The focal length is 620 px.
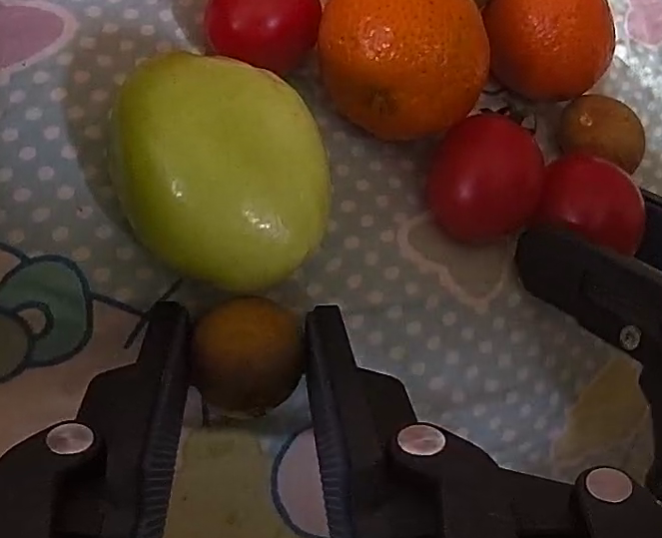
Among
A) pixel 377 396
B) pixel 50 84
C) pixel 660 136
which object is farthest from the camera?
pixel 660 136

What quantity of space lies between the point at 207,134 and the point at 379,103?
46 mm

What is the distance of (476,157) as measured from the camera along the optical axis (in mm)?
137

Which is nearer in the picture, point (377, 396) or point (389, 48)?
point (377, 396)

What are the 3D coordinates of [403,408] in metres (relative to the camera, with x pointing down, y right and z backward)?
(0.023, 0.012, -0.098)

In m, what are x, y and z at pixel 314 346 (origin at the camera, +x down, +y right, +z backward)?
(0.014, -0.003, -0.112)

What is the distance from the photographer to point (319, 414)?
0.344ft

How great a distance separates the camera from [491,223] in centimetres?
14.2

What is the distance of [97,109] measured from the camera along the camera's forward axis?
0.124 meters

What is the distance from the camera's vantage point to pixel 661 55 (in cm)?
19.5

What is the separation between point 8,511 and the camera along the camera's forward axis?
0.066 meters

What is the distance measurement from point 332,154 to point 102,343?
0.068 metres

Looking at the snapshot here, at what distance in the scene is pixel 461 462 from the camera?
0.276ft

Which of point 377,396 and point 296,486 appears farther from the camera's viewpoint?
point 296,486

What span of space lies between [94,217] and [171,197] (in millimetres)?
27

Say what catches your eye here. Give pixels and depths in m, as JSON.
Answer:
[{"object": "small brown-green fruit", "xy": [247, 353], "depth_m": 0.114}]

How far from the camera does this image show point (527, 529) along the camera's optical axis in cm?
7.5

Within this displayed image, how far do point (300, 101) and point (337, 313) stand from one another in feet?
0.134
